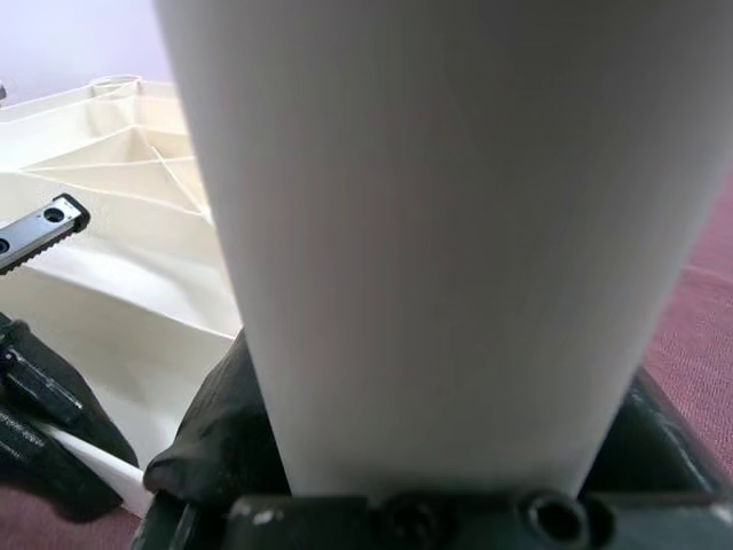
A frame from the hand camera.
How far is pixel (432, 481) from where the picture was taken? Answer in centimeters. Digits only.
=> 7.0
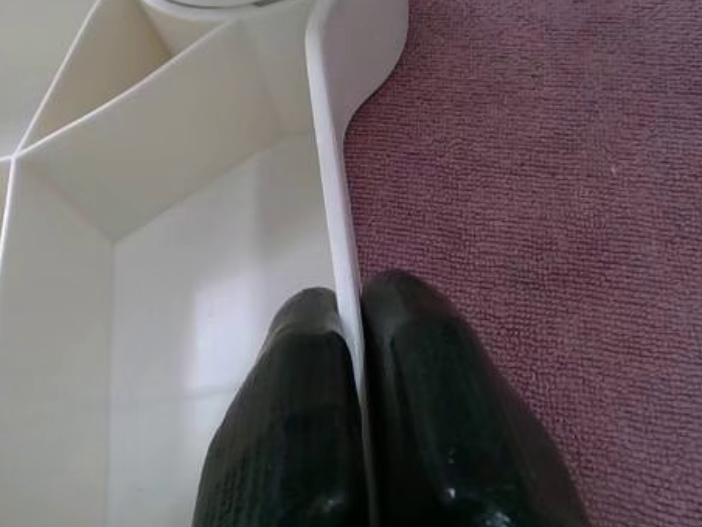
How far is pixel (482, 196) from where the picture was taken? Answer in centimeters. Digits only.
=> 12.6
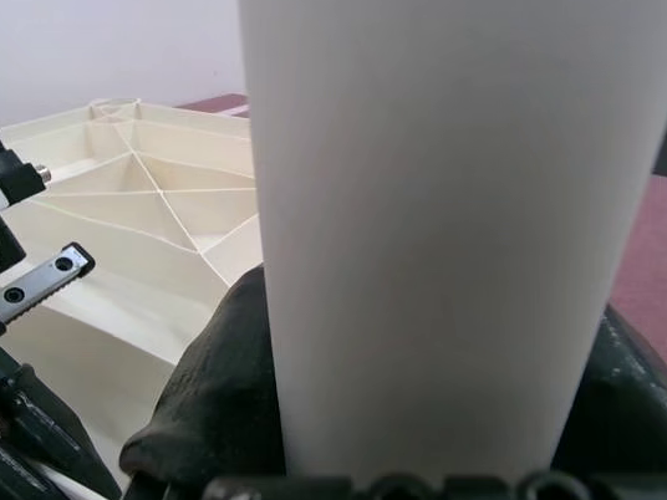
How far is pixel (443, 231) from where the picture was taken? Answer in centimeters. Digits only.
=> 5.5
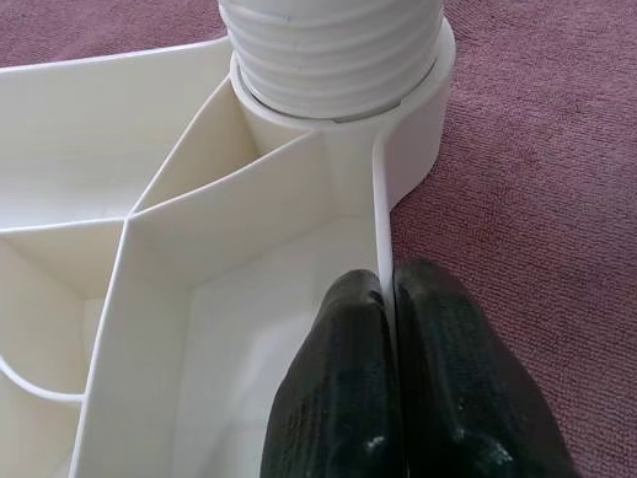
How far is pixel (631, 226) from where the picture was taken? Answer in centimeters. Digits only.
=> 12.5
